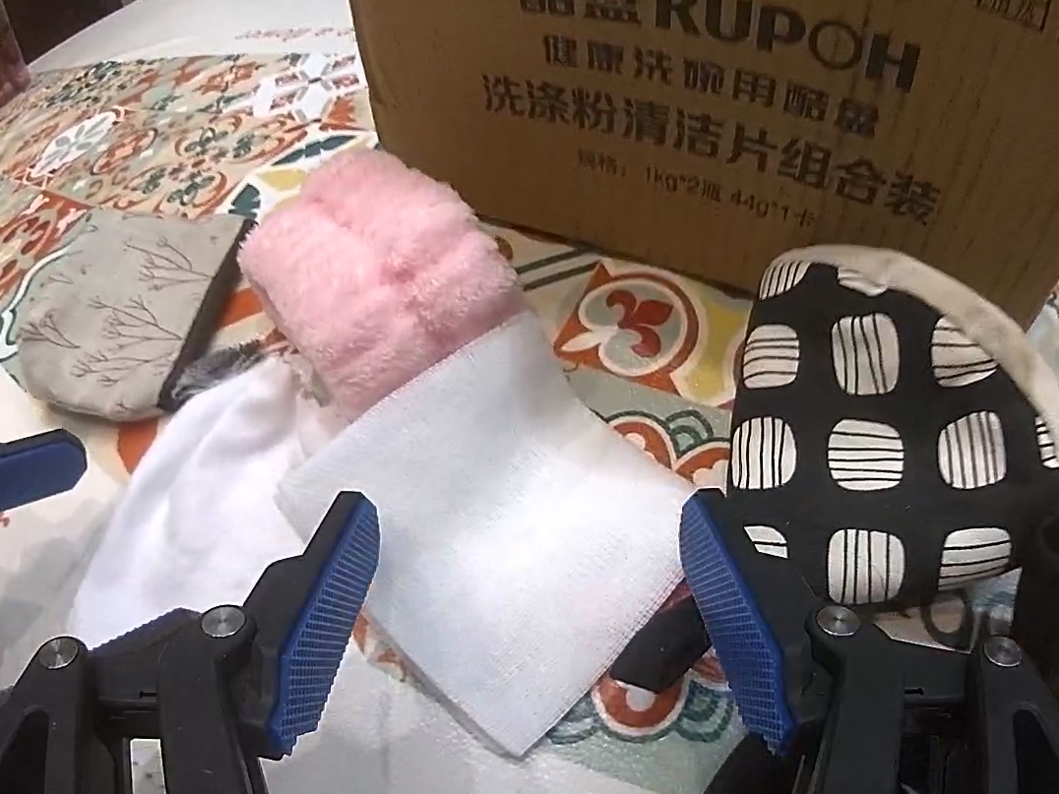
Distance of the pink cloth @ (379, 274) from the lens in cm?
13.6 cm

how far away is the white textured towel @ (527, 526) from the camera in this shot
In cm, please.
13.6 cm

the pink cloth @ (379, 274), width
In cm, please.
5.4 cm

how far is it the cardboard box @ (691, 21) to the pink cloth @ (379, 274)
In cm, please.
9.6 cm

